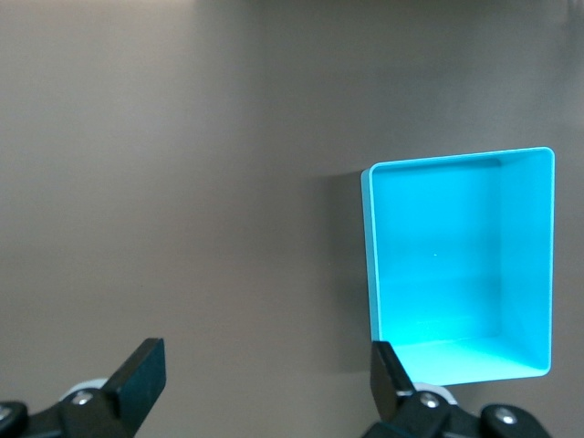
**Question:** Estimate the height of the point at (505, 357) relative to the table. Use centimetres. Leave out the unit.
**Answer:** 6.1

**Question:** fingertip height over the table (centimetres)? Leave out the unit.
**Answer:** 39.5

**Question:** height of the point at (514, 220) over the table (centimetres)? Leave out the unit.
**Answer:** 2.6

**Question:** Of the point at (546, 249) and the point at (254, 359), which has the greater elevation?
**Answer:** point at (546, 249)

